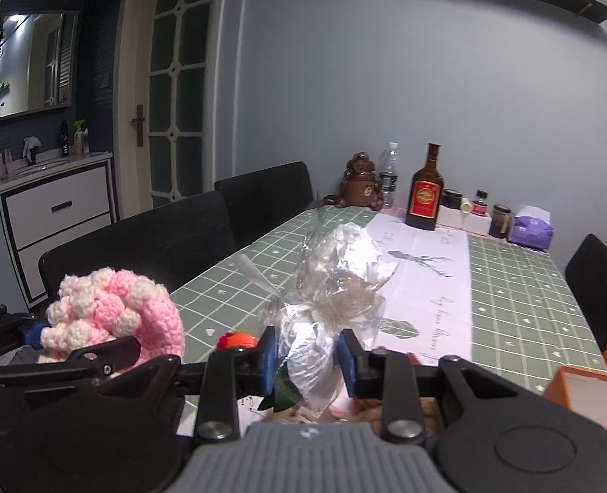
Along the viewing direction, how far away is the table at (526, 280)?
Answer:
64.9 cm.
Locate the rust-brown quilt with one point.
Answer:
I don't see the rust-brown quilt anywhere in the frame.
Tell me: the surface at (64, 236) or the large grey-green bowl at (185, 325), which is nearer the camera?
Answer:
I can't spot any large grey-green bowl.
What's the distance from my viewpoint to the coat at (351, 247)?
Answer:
There isn't a coat in this view.
